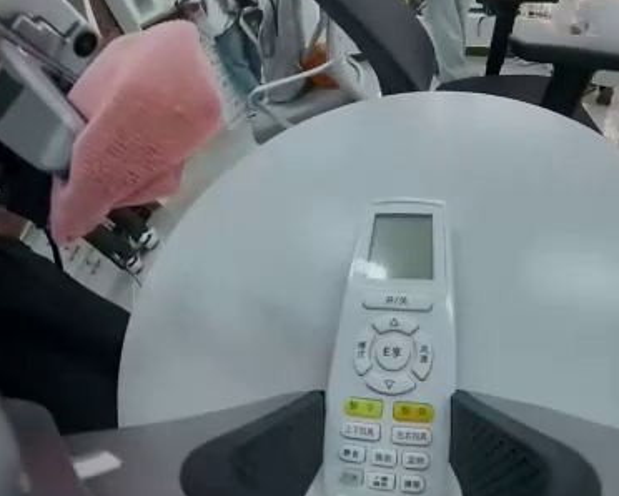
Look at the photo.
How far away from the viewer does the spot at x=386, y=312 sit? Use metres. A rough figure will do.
Estimated at 0.09 m.

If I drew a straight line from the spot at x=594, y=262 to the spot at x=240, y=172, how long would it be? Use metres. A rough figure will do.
Roughly 0.33 m in a straight line.

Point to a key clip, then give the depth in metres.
There isn't a key clip in this view.

